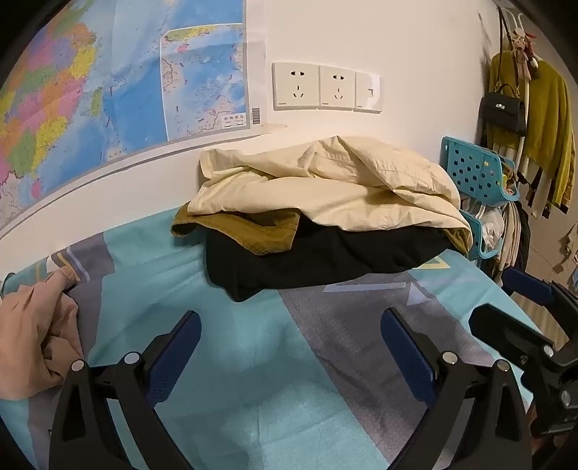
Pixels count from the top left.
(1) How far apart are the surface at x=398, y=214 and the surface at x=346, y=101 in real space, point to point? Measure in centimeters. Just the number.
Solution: 24.8
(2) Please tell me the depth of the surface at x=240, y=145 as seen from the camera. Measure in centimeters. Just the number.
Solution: 33.5
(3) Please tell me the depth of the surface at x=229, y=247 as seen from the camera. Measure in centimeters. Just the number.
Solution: 23.4
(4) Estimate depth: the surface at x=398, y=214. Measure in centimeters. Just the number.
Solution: 26.2
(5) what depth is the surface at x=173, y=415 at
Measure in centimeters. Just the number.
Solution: 13.6
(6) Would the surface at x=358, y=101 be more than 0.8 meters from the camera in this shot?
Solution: No
